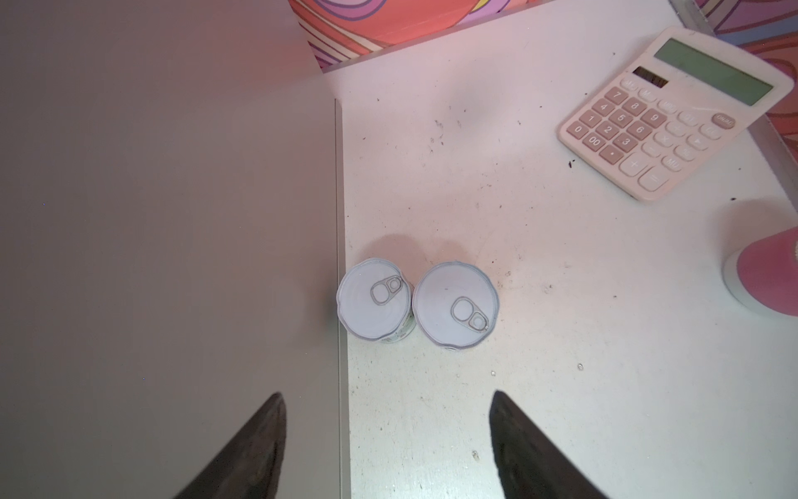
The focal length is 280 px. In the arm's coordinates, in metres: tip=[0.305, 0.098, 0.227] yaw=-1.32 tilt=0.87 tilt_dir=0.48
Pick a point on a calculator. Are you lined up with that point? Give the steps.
Calculator: pixel (674, 112)
Where the gripper would land, going straight down: (436, 379)
Gap right in the picture ~ 0.262 m
Gap up in the picture ~ 0.236 m
Picture right, in the arm's axes = (cos(yaw), sin(yaw)) = (cos(-1.32), sin(-1.32)) = (0.248, -0.969)
Picture up, in the arm's axes = (-sin(yaw), cos(yaw)) = (0.969, 0.248)
Move = gap right * picture right + gap up * picture up = 0.262 * (0.248, -0.969) + 0.236 * (0.969, 0.248) = (0.294, -0.195) m
Target = tip + move = (0.305, 0.098) + (0.294, -0.195) = (0.599, -0.097) m
Length of the move = sqrt(0.294**2 + (-0.195)**2) = 0.353 m
Lined up (within 0.02 m)? 0.353 >= 0.02, so no
